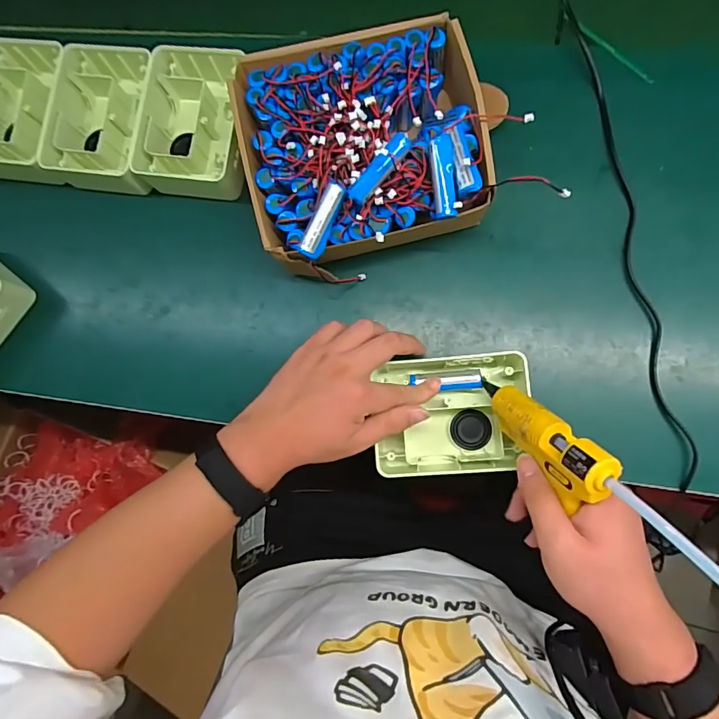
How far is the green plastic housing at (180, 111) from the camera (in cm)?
49.4
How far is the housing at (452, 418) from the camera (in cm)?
43.5
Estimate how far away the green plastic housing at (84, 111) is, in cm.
50.9
